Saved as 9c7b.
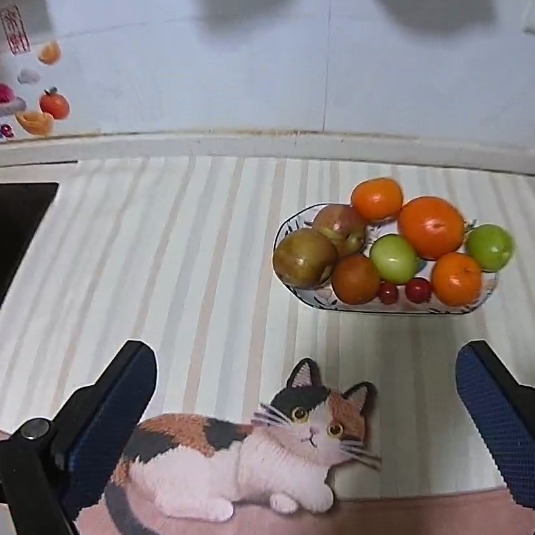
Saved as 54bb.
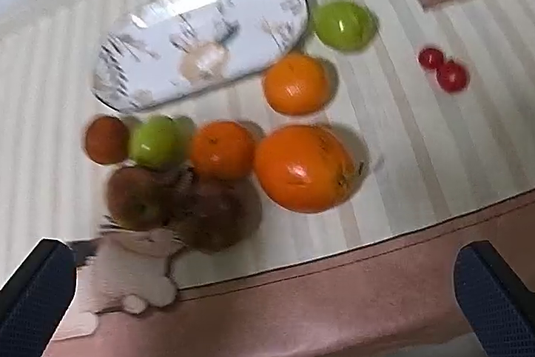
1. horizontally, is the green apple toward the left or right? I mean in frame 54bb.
left
